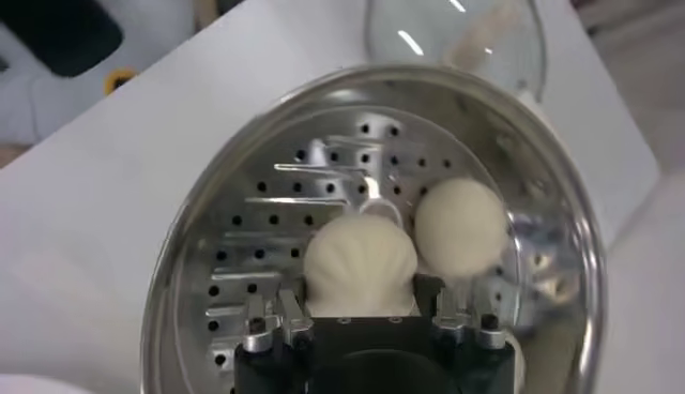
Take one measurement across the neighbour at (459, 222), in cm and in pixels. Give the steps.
Actual size ≈ 7.6 cm
Edges: (448, 179), (473, 275)
Apparent size = √((473 − 448)² + (275 − 179)²) = 99 px
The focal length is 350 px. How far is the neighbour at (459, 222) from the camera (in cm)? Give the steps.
Depth = focal length × actual size ÷ apparent size = 350 × 7.6 ÷ 99 = 26.9 cm
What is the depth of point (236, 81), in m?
0.38
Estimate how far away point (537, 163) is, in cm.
25.5
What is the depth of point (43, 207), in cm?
32.2
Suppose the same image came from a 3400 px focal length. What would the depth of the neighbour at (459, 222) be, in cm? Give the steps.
Depth = focal length × actual size ÷ apparent size = 3400 × 7.6 ÷ 99 = 261.0 cm
